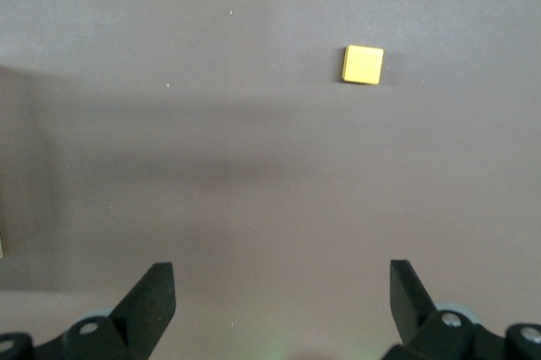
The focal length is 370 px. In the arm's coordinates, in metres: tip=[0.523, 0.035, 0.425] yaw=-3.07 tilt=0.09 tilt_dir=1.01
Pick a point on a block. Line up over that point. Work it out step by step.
Block: at (363, 62)
Spot straight below the gripper: (311, 120)
Error right in the image: about 0.077 m
Error up in the image: about 0.089 m
Image right, in the arm's axes = (cos(yaw), sin(yaw)) = (cos(-3.07), sin(-3.07)) = (-0.997, -0.072)
Image up, in the arm's axes = (-sin(yaw), cos(yaw)) = (0.072, -0.997)
Move = error right * image right + error up * image up = 0.077 * (-0.997, -0.072) + 0.089 * (0.072, -0.997) = (-0.070, -0.094) m
Goal = tip + move = (0.523, 0.035) + (-0.070, -0.094) = (0.453, -0.059) m
Distance to move = sqrt((-0.070)^2 + (-0.094)^2) = 0.117 m
Lined up to begin with (within 0.02 m)? 0.117 >= 0.02, so no
